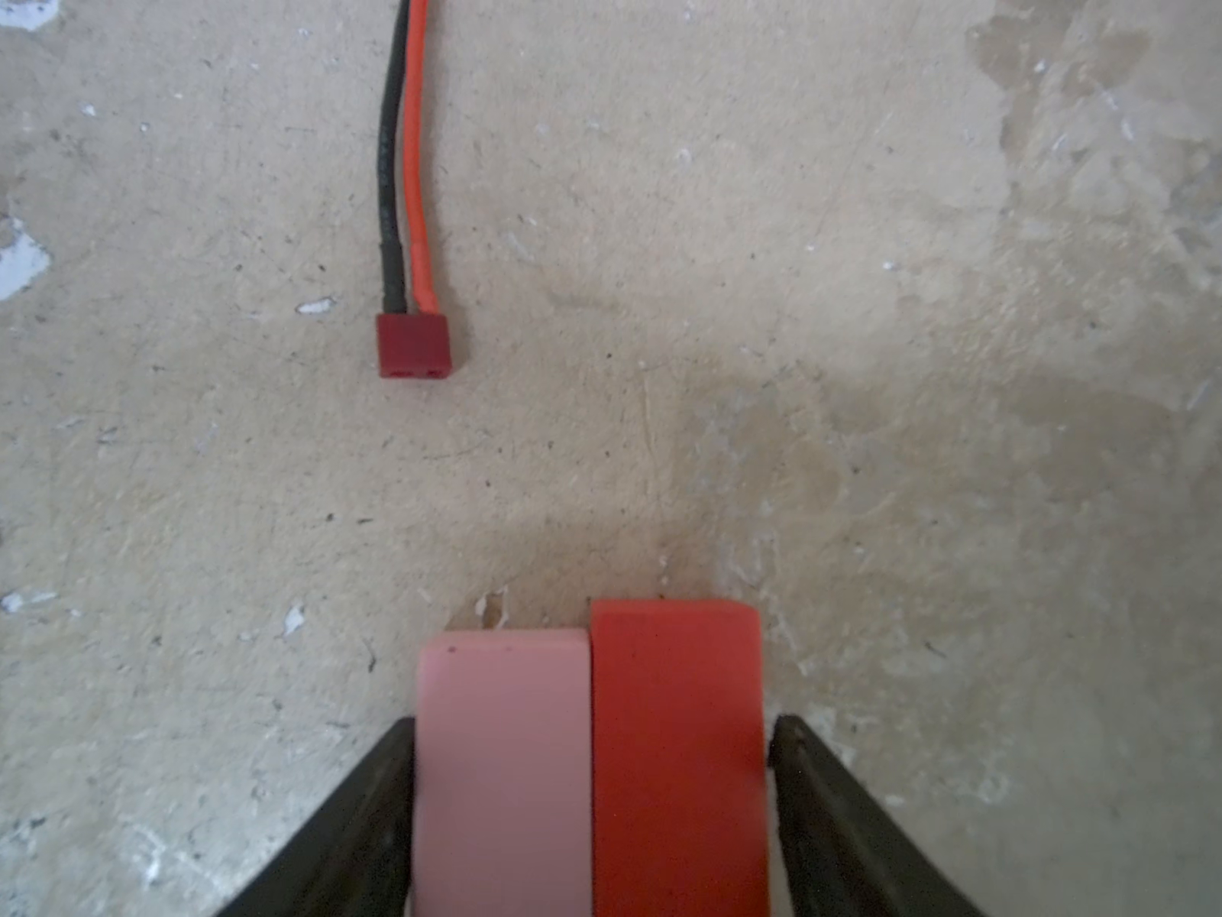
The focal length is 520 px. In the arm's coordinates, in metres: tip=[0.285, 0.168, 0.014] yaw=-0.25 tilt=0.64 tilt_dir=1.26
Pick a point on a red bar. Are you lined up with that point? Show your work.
Red bar: at (676, 738)
Spot straight below the gripper: (591, 751)
Gap right in the picture ~ 0.014 m
Gap up in the picture ~ 0.005 m
Picture right, in the arm's axes = (cos(yaw), sin(yaw)) = (cos(-0.25), sin(-0.25)) = (0.969, -0.247)
Picture up, in the arm's axes = (-sin(yaw), cos(yaw)) = (0.247, 0.969)
Move = gap right * picture right + gap up * picture up = 0.014 * (0.969, -0.247) + 0.005 * (0.247, 0.969) = (0.015, 0.001) m
Target = tip + move = (0.285, 0.168) + (0.015, 0.001) = (0.300, 0.169) m
Length of the move = sqrt(0.015**2 + 0.001**2) = 0.015 m
Lined up (within 0.02 m)? 0.015 < 0.02, so yes
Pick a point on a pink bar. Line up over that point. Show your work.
Pink bar: at (500, 755)
Spot straight below the gripper: (591, 751)
Gap right in the picture ~ -0.015 m
Gap up in the picture ~ 0.003 m
Picture right, in the arm's axes = (cos(yaw), sin(yaw)) = (cos(-0.25), sin(-0.25)) = (0.969, -0.247)
Picture up, in the arm's axes = (-sin(yaw), cos(yaw)) = (0.247, 0.969)
Move = gap right * picture right + gap up * picture up = -0.015 * (0.969, -0.247) + 0.003 * (0.247, 0.969) = (-0.014, 0.007) m
Target = tip + move = (0.285, 0.168) + (-0.014, 0.007) = (0.271, 0.175) m
Length of the move = sqrt((-0.014)**2 + 0.007**2) = 0.016 m
Lined up already (within 0.02 m)? 0.016 < 0.02, so yes
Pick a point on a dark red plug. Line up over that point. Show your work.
Dark red plug: at (412, 345)
Spot straight below the gripper: (591, 751)
Gap right in the picture ~ -0.034 m
Gap up in the picture ~ 0.072 m
Picture right, in the arm's axes = (cos(yaw), sin(yaw)) = (cos(-0.25), sin(-0.25)) = (0.969, -0.247)
Picture up, in the arm's axes = (-sin(yaw), cos(yaw)) = (0.247, 0.969)
Move = gap right * picture right + gap up * picture up = -0.034 * (0.969, -0.247) + 0.072 * (0.247, 0.969) = (-0.015, 0.078) m
Target = tip + move = (0.285, 0.168) + (-0.015, 0.078) = (0.270, 0.246) m
Length of the move = sqrt((-0.015)**2 + 0.078**2) = 0.079 m
Lined up already (within 0.02 m)? 0.079 >= 0.02, so no
